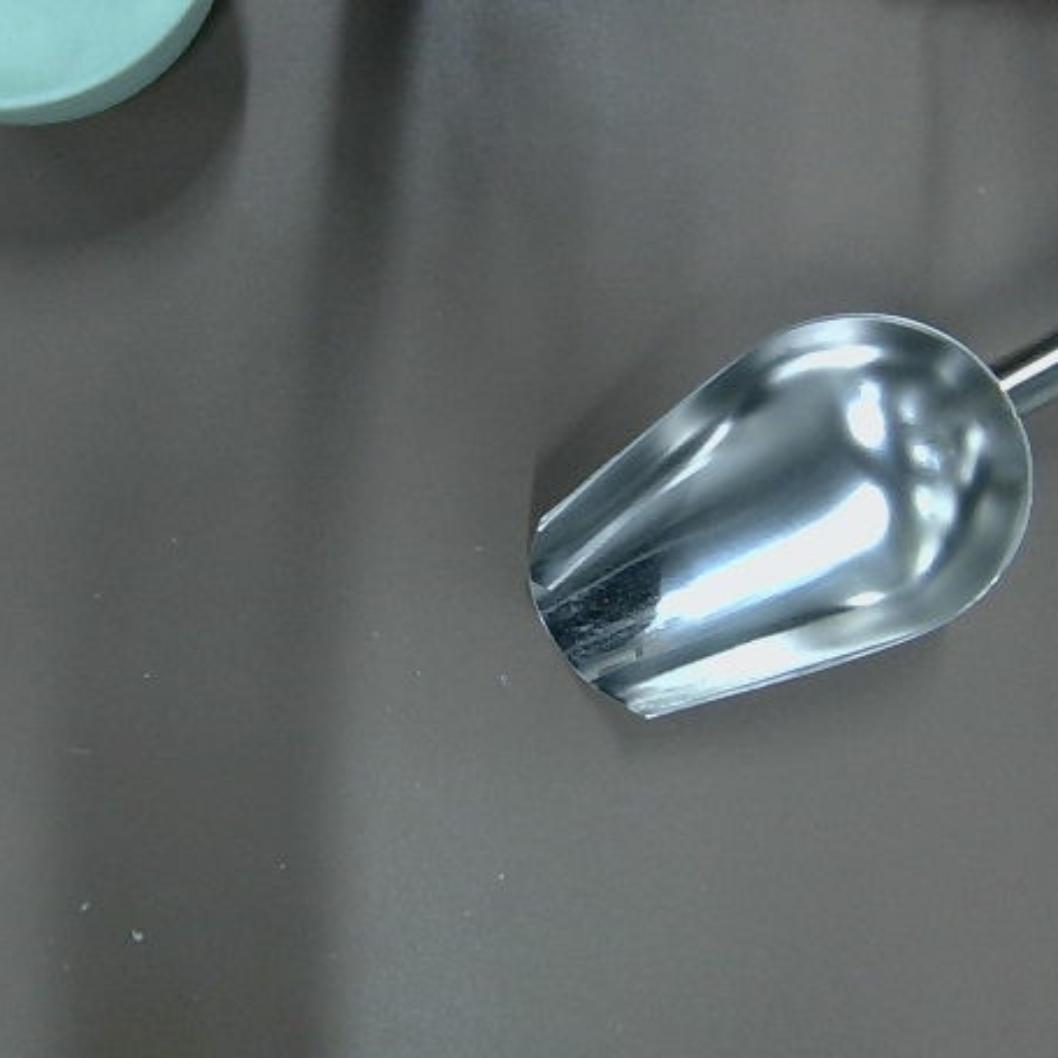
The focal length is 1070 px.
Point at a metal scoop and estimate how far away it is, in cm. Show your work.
Location: (787, 516)
Opposite edges: (817, 321), (926, 632)
Span in pixels = √((926 − 817)² + (632 − 321)²) = 330 px
True span ≈ 9.6 cm
Distance from the camera = focal length × true span ÷ span in pixels = 1070 × 9.6 ÷ 330 = 31.1 cm
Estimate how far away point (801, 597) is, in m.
0.326
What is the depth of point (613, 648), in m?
0.335
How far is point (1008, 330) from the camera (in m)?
0.350
